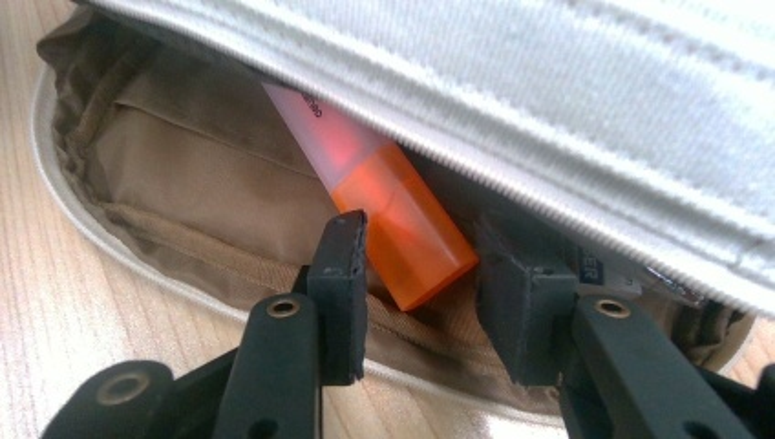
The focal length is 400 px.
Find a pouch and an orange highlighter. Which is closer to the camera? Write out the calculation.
Pouch: pixel (183, 183), depth ~ 13.1 cm
Orange highlighter: pixel (421, 255), depth ~ 9.1 cm
Depths: 9.1 < 13.1
Closer to the camera: orange highlighter
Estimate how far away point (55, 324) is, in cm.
11.6
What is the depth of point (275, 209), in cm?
12.9
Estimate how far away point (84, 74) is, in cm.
13.1
